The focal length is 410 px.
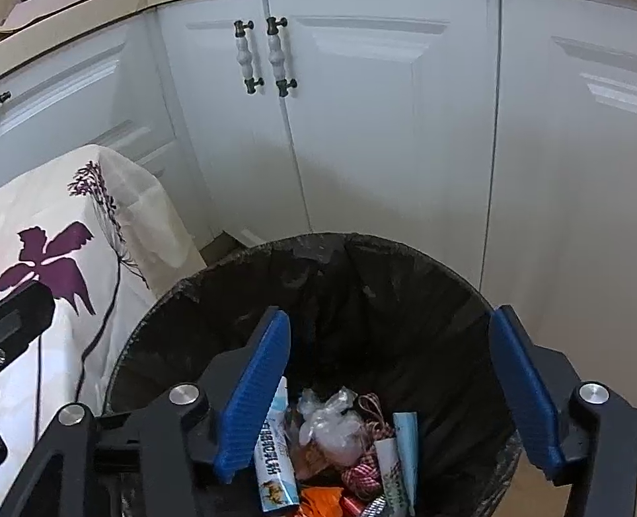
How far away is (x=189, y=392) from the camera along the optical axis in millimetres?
82

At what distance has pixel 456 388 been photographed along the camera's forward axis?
0.874 feet

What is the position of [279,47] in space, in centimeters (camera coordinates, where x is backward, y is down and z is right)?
(-50.6, -28.6, -6.2)

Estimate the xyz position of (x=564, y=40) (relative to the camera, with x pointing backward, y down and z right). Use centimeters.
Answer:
(-25.9, -18.1, 20.1)

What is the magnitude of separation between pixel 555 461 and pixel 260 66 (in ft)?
2.03

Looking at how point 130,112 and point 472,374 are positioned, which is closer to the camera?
point 472,374

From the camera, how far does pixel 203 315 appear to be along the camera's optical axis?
330 millimetres

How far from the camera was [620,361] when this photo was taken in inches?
15.99

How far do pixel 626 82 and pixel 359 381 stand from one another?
1.171 feet

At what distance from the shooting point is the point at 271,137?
663mm

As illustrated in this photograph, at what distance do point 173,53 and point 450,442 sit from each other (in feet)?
2.79

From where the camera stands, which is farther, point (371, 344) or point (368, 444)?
point (371, 344)

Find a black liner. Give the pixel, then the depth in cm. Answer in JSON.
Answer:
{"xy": [423, 276], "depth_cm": 29.4}

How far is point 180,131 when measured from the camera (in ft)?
2.96

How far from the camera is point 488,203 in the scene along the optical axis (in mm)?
433

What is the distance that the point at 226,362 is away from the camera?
9.6 centimetres

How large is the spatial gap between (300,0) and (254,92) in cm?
17.6

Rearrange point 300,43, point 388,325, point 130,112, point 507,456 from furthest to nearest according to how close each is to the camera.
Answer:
point 130,112 → point 300,43 → point 388,325 → point 507,456

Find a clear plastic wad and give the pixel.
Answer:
(334, 428)
